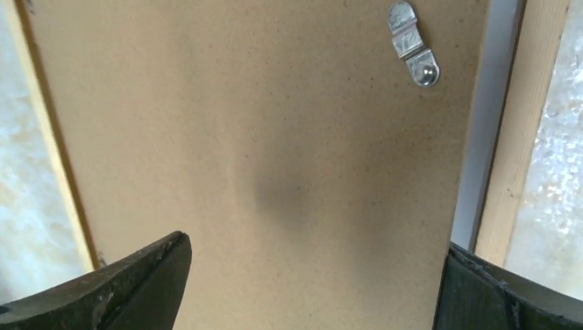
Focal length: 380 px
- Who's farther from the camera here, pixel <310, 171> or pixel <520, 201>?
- pixel <520, 201>
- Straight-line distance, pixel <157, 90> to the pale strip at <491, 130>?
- 17.3 centimeters
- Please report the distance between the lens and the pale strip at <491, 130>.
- 18.1 centimeters
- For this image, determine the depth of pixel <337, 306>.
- 16.0 centimeters
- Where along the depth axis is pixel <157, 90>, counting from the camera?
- 20.9 centimeters
